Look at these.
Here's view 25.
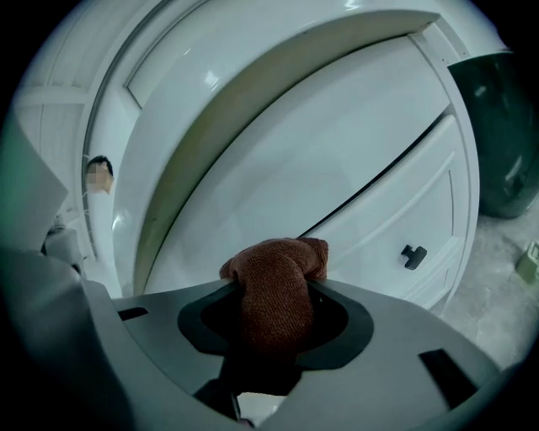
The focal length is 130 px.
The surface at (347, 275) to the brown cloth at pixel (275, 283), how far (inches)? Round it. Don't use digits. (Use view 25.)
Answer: four inches
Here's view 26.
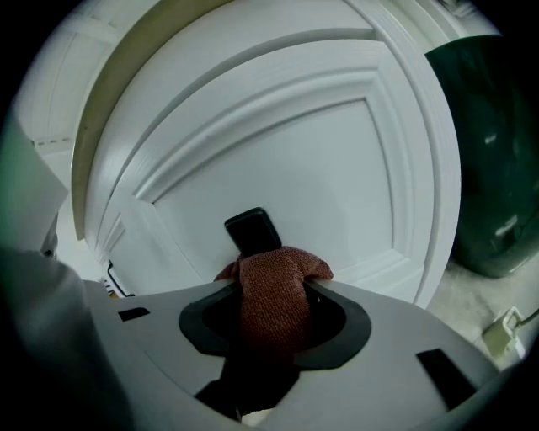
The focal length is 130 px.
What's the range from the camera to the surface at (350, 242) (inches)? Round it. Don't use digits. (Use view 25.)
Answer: four inches
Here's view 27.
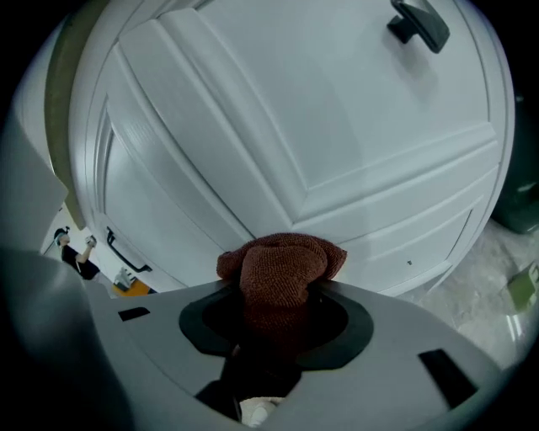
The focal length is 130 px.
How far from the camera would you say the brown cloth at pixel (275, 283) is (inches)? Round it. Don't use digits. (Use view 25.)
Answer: three inches
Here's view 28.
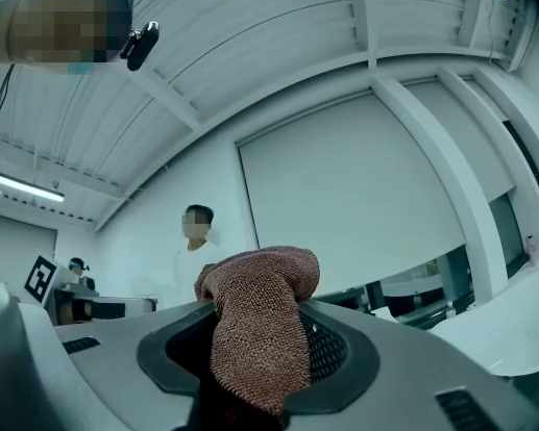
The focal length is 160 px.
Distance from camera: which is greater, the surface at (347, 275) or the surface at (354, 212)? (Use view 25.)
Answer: the surface at (347, 275)
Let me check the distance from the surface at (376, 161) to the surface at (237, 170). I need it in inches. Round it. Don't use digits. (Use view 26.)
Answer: four inches
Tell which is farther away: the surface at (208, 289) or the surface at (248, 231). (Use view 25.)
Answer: the surface at (248, 231)
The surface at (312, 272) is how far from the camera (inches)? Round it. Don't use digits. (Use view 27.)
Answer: three inches
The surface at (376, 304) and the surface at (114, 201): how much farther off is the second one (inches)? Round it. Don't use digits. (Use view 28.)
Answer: thirty-seven inches
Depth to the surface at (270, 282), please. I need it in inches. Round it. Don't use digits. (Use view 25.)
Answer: three inches
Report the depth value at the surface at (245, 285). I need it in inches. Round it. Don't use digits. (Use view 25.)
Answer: three inches
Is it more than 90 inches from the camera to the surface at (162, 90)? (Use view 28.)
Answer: no
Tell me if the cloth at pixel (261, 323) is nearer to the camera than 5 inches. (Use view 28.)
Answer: yes
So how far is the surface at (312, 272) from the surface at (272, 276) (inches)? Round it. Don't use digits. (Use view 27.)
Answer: one inch
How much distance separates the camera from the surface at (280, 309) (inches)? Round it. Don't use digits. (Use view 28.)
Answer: three inches
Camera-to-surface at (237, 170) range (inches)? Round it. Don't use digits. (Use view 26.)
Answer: three inches
